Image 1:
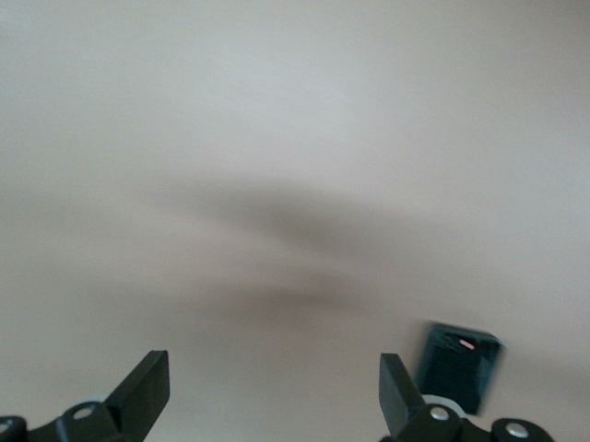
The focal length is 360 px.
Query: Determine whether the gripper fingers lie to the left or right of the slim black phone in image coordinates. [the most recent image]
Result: left
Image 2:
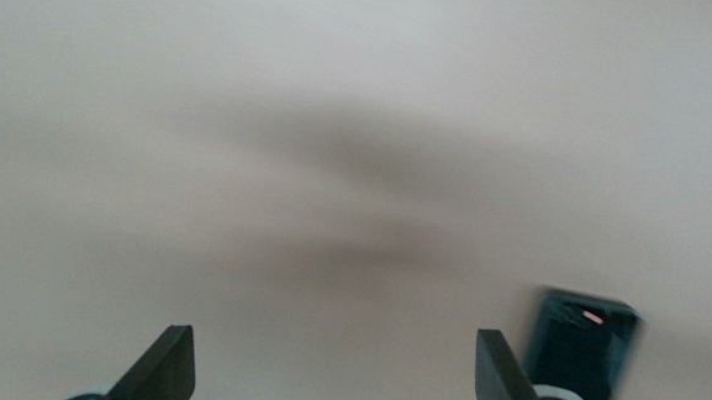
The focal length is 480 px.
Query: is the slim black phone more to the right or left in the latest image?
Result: right
